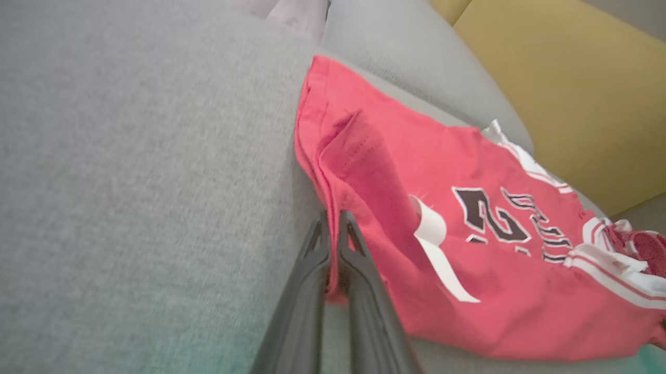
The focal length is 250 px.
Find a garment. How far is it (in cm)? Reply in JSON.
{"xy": [514, 286], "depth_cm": 17.0}
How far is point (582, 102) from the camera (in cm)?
61.6
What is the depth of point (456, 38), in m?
0.922
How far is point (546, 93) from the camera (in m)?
0.710
